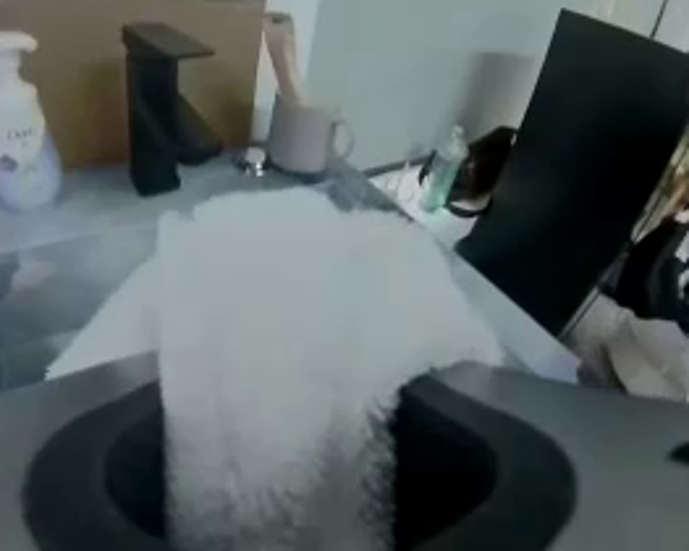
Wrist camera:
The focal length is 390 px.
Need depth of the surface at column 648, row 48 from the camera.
71.4 centimeters.
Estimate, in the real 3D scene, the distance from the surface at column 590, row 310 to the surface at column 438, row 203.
98.8 centimeters.
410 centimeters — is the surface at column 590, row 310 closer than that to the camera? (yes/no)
Yes.
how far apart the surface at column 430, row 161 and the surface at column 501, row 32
49.2 centimeters.
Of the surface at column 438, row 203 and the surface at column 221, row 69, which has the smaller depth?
The surface at column 221, row 69.
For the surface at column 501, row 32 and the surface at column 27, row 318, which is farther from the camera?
The surface at column 501, row 32.
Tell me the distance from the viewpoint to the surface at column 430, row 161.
118.9 centimeters.
